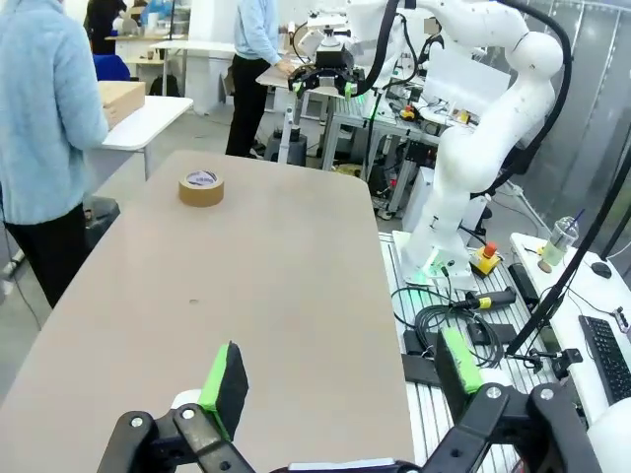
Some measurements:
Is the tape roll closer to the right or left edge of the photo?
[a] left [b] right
[a] left
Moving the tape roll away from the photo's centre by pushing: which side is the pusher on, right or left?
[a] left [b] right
[b] right
